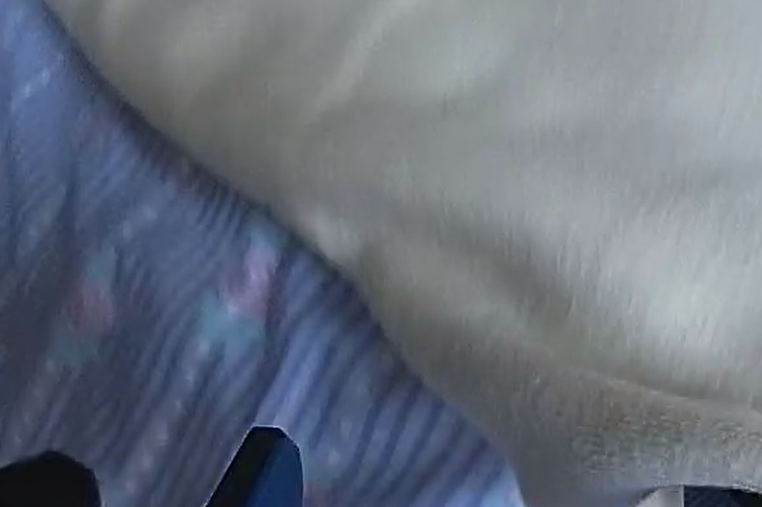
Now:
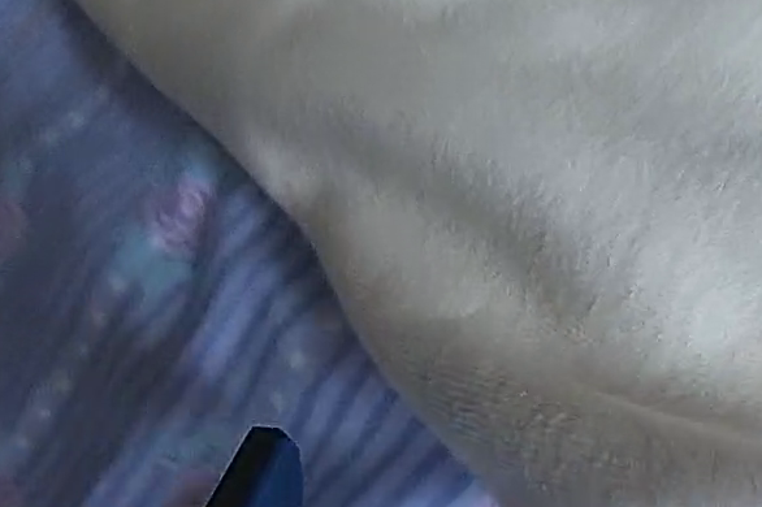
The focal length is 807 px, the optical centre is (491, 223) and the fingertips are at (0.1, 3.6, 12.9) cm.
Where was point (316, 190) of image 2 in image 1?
[359, 247]
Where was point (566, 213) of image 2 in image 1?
[546, 240]
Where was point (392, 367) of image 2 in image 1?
[429, 377]
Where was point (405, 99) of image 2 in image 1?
[419, 166]
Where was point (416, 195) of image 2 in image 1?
[435, 239]
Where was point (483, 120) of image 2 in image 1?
[480, 175]
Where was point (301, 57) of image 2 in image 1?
[335, 143]
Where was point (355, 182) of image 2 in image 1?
[388, 235]
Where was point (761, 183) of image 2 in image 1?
[699, 207]
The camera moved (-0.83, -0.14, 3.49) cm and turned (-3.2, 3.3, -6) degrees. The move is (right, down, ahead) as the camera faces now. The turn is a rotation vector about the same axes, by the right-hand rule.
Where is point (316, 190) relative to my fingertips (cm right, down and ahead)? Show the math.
Match in image 1: (359, 247)
Lens distortion: small
Without the rotation = (359, 247) rotated by (3.2, -3.3, 6) degrees = (311, 185)
Parallax in x = 311 - 316 = -5 px, too small to triangulate
Depth ≈ 13.8 cm
Right of the camera = (x - centre x) * depth / focal length = (316 - 491) * 13.8 / 807 = -3.0 cm
Down from the camera = (y - centre y) * depth / focal length = (190 - 223) * 13.8 / 807 = -0.6 cm
Offset = (right, down, depth) - fingertips = (-3.0, -0.6, 13.8) - (0.1, 3.6, 12.9) = (-3.1, -4.2, 0.9) cm
Is that point where the fingertips would close? no
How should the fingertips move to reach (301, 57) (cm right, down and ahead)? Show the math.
Match in image 1: (335, 143)
Lens distortion: too large to triangulate
Depth ≈ 14.7 cm
Right of the camera ≈ -3.6 cm
Down from the camera ≈ -3.1 cm
Offset = (right, down, depth) - fingertips = (-3.6, -3.1, 14.7) - (0.1, 3.6, 12.9) = (-3.7, -6.7, 1.8) cm
Is that point where the fingertips would close? no
